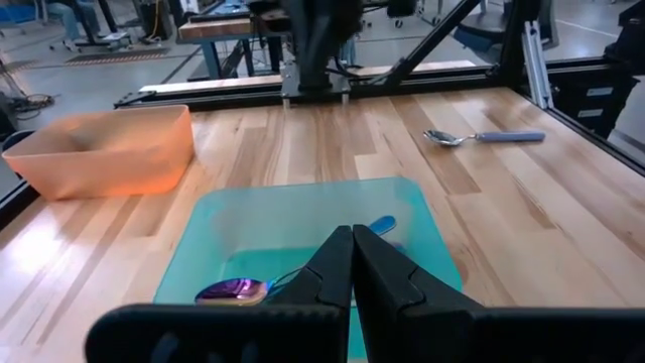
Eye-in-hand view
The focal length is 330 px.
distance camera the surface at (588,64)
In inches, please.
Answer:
Approximately 23.9 inches.
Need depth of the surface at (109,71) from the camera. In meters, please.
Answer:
4.037 meters, roughly.
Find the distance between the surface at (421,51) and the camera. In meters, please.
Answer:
Roughly 0.568 meters from the viewpoint.
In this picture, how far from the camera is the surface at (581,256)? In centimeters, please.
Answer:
Roughly 28.1 centimeters from the viewpoint.
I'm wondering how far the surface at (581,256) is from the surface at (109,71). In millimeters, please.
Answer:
I'd say 4979 millimeters.
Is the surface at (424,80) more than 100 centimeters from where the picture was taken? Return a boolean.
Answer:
false
